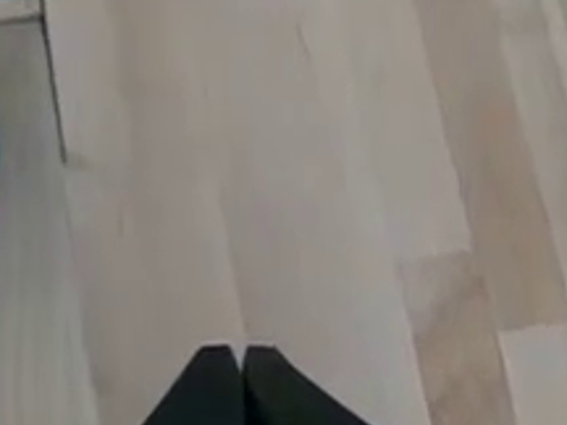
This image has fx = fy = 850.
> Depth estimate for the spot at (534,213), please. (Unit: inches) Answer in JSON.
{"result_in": 20.9}
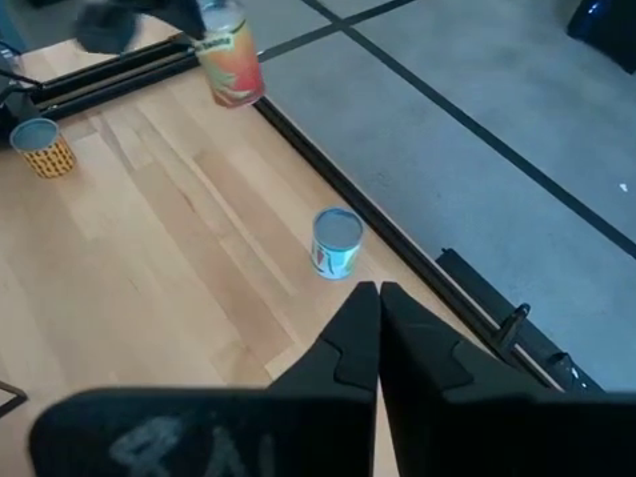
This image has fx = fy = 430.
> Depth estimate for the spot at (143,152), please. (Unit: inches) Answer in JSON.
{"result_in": 27.4}
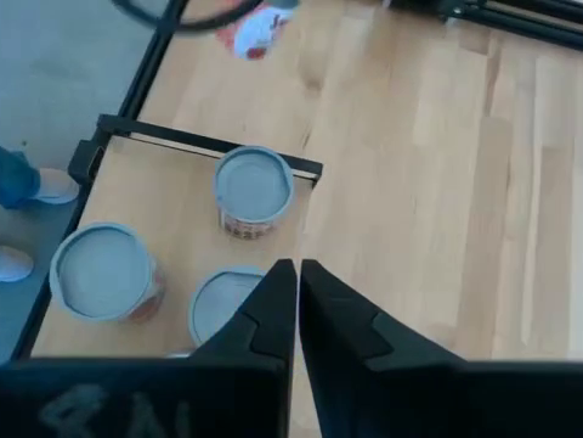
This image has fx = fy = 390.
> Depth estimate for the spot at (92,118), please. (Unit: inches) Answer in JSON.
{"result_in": 52.4}
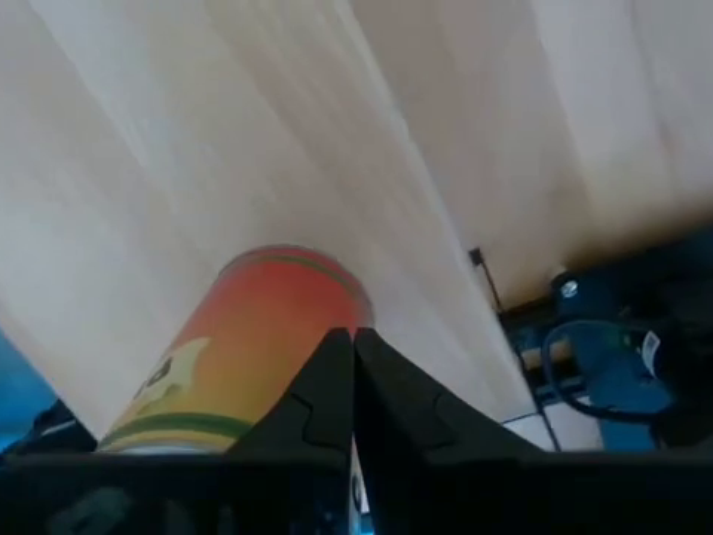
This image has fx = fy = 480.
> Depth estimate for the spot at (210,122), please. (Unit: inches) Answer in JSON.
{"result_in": 6.3}
